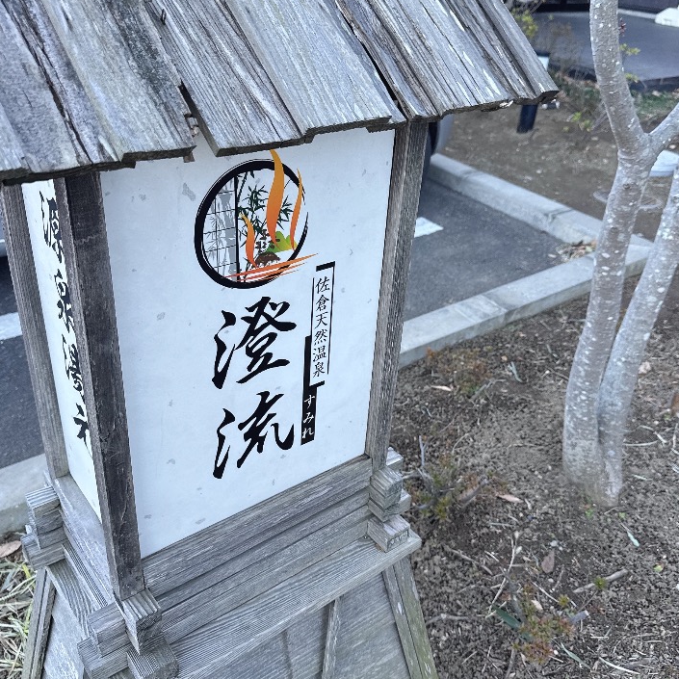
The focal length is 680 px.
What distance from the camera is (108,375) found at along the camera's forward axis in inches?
48.7

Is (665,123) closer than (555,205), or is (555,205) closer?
(665,123)

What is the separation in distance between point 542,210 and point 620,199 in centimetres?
341

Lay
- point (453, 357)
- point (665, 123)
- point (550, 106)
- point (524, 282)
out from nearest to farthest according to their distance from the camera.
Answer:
point (665, 123), point (453, 357), point (524, 282), point (550, 106)

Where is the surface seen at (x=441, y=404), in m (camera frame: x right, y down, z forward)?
(0.55, 0.35, 3.64)

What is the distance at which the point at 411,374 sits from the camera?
386cm

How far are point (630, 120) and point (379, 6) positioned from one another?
1412mm

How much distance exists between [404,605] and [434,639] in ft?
1.82

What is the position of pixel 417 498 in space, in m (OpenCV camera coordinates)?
(0.35, 0.71, 3.06)

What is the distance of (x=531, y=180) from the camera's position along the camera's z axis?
6.75 meters

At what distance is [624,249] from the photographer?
8.66ft

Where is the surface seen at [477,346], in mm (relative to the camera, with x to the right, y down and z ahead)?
(844, 41, 4141)

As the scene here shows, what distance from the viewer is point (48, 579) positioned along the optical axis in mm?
1989

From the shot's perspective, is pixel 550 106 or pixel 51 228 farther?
pixel 550 106

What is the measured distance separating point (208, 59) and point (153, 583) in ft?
3.67

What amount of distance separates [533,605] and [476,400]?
1.22 meters

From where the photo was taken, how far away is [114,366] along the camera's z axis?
1238 mm

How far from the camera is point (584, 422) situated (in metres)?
3.02

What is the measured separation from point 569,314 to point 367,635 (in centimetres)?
297

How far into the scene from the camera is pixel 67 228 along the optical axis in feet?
3.56

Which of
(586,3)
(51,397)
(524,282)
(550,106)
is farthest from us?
(586,3)

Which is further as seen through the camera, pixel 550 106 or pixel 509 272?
pixel 550 106

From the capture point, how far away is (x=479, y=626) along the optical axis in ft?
8.74
